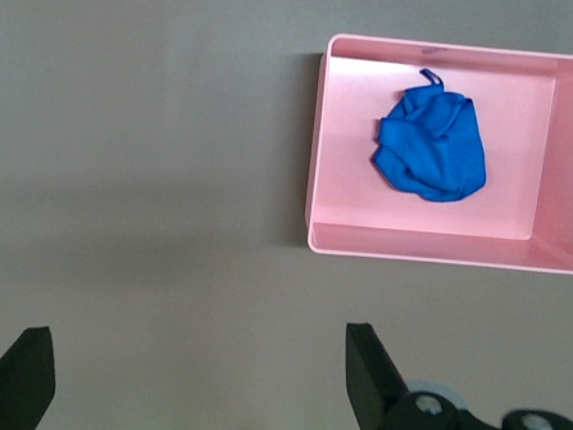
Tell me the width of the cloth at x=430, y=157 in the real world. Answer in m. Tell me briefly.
The cloth at x=430, y=157 has a width of 0.144 m.
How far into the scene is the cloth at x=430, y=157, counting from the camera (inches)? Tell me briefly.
The distance from the camera to the cloth at x=430, y=157 is 23.5 in.
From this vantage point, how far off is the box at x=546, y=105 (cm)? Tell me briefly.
From where the picture was taken, the box at x=546, y=105 is about 63.1 cm away.
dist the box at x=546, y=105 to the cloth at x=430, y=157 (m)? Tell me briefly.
From the box at x=546, y=105 to the cloth at x=430, y=157 it is 0.180 m.
